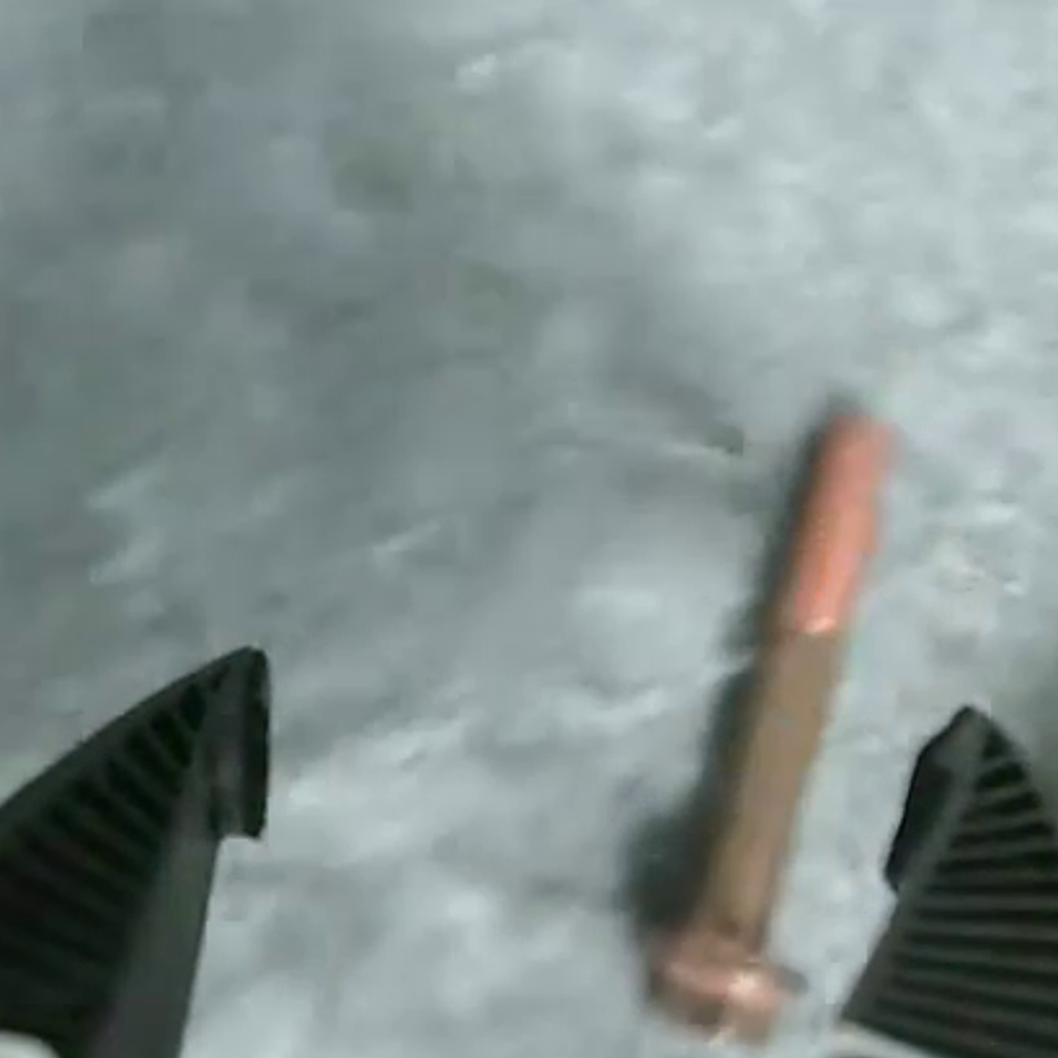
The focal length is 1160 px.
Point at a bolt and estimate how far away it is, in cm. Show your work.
Pixel: (775, 739)
Opposite edges: (702, 1031), (887, 450)
Size in the image = √((887 - 702)² + (1031 - 450)²) = 610 px
Actual size ≈ 7.7 cm
Distance from the camera = focal length × actual size / size in the image = 1160 × 7.7 / 610 = 14.6 cm
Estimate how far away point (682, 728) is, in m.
0.150
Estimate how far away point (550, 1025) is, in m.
0.146
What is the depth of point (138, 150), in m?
0.150
